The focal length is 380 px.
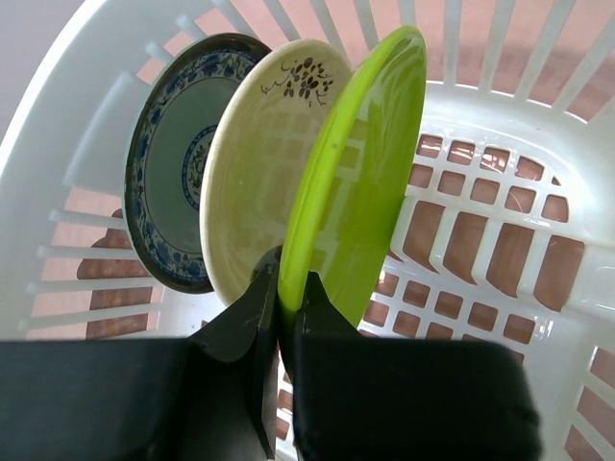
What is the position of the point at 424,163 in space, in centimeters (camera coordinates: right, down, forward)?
(8.2, -4.9, 26.4)

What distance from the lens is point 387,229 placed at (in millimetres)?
226

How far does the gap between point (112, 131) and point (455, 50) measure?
0.639 ft

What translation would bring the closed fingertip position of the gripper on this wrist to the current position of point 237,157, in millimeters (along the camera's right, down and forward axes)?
(-23, -49, 11)

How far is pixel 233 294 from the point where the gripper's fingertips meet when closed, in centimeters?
3.4

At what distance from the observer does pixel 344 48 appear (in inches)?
8.76

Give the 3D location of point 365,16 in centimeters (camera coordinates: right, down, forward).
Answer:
(3.0, -11.2, 19.3)

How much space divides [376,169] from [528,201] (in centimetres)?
11.5

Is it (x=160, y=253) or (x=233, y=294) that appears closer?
(x=233, y=294)

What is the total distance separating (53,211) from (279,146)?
13.3 centimetres

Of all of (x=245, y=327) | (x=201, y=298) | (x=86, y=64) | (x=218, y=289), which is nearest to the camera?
(x=245, y=327)

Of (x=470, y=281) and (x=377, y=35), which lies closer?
(x=377, y=35)

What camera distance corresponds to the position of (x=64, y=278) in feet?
0.76

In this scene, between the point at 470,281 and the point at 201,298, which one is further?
the point at 201,298

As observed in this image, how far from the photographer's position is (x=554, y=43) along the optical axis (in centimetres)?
17.1

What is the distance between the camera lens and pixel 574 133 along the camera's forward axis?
219mm

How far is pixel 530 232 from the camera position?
20.1cm

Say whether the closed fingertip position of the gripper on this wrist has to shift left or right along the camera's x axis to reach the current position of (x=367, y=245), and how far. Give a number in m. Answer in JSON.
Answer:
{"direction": "right", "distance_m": 0.040}

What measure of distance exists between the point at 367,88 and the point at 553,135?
17.9 cm

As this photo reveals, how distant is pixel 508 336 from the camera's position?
237 millimetres

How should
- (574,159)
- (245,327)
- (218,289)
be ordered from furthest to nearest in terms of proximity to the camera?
1. (574,159)
2. (218,289)
3. (245,327)

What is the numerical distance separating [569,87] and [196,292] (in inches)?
9.09

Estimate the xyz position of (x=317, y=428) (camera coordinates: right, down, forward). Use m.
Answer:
(0.001, 0.015, 0.030)

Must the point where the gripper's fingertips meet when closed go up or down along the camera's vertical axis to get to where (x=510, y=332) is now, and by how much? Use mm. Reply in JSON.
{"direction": "down", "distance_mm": 46}

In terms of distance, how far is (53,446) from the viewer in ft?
0.10

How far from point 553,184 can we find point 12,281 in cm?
32.3

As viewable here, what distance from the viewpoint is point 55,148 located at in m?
0.20
